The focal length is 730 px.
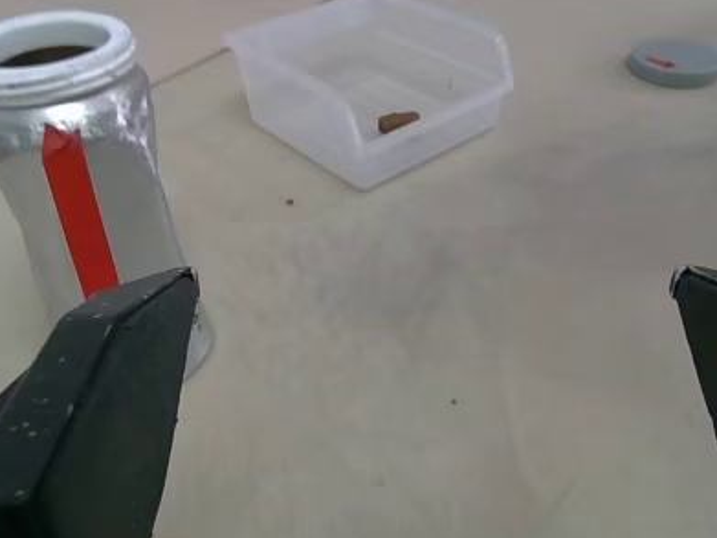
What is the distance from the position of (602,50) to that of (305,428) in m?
0.310

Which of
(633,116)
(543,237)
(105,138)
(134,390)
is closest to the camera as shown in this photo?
(134,390)

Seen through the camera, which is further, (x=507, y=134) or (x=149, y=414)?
(x=507, y=134)

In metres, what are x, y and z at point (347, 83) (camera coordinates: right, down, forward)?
(-0.005, -0.102, 0.395)

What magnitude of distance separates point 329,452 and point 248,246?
10.6 cm

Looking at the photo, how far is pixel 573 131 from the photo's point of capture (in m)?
0.349

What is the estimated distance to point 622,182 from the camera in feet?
1.023

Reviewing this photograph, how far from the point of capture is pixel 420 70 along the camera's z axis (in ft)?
1.248

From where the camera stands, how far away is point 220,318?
258mm

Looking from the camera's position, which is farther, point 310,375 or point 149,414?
point 310,375

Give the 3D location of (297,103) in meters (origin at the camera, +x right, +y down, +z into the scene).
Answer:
(-0.026, -0.073, 0.317)

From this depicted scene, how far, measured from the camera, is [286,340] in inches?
9.79

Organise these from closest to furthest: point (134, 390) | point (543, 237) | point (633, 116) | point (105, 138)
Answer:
1. point (134, 390)
2. point (105, 138)
3. point (543, 237)
4. point (633, 116)

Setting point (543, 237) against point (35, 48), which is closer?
point (35, 48)

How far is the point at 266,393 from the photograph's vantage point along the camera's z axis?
0.758 feet

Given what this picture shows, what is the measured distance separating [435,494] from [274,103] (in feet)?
0.667

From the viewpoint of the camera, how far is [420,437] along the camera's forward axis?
0.704ft

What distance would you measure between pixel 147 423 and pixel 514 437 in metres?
0.152

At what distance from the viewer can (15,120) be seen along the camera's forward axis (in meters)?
0.180

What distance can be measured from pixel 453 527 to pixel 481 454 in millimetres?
25

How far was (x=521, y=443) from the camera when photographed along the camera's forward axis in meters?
0.211

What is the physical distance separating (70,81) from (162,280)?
10.8 centimetres

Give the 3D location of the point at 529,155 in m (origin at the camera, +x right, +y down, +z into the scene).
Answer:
(0.080, -0.053, 0.333)
